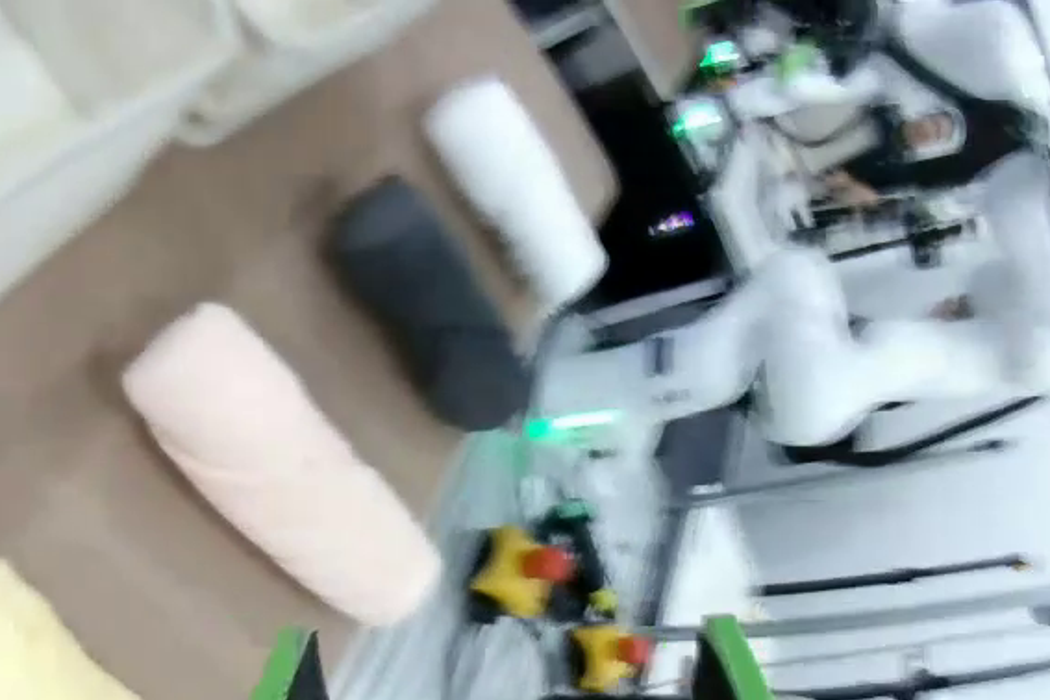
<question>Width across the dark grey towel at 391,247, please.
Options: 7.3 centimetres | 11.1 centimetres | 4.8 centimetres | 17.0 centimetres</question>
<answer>7.3 centimetres</answer>
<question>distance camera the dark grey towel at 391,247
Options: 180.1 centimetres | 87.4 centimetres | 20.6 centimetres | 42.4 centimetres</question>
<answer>42.4 centimetres</answer>
